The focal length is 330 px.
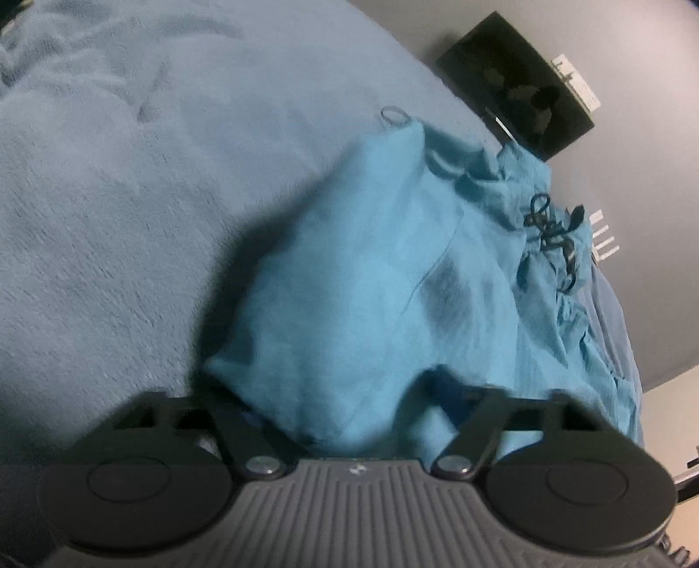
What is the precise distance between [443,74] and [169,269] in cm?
178.9

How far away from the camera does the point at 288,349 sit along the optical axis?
0.335 ft

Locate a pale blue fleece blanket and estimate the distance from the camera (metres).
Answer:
(109, 196), 0.100 metres

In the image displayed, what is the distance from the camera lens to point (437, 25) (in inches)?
51.63

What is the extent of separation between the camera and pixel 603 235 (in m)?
1.53

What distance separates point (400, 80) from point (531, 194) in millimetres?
278

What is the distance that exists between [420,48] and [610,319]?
1.64m

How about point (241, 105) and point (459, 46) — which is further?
point (459, 46)

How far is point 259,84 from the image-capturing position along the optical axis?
192 mm

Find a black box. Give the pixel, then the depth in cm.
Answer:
[520,83], 121.4 cm

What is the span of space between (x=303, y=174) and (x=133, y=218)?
4.31 inches

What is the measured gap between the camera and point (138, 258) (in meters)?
0.10

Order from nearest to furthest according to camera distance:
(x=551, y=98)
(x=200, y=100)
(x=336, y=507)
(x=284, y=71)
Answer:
(x=336, y=507), (x=200, y=100), (x=284, y=71), (x=551, y=98)

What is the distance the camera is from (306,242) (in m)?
0.12

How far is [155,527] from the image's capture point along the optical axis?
0.04 metres

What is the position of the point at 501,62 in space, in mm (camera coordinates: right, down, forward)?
(714, -1142, 1188)

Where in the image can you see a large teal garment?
(371, 271)

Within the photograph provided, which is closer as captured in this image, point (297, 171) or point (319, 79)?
point (297, 171)

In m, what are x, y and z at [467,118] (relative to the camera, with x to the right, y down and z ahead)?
(0.255, -0.406, 0.645)

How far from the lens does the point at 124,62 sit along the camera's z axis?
4.89 inches
